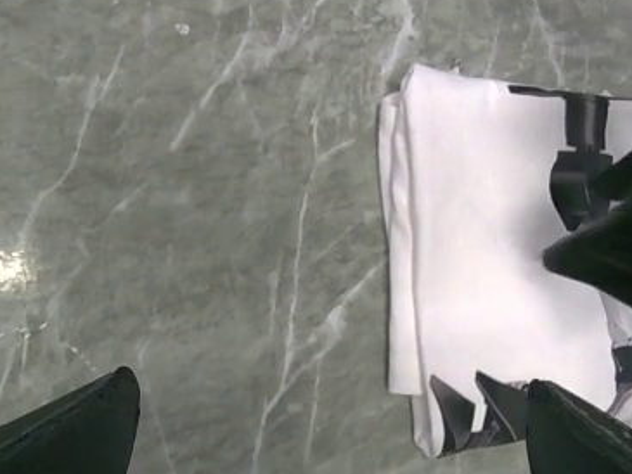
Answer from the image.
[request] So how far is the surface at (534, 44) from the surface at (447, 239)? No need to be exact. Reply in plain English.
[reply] I'd say 17 cm.
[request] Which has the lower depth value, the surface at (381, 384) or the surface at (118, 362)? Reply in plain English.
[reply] The surface at (118, 362) is in front.
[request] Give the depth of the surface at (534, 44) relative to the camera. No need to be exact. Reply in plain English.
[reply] I'd say 49 cm.
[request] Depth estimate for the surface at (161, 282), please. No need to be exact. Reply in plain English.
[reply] The surface at (161, 282) sits about 36 cm away.
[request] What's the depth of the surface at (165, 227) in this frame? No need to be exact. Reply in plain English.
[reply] The surface at (165, 227) sits about 36 cm away.
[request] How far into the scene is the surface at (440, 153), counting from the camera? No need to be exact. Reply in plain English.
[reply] Approximately 42 cm.
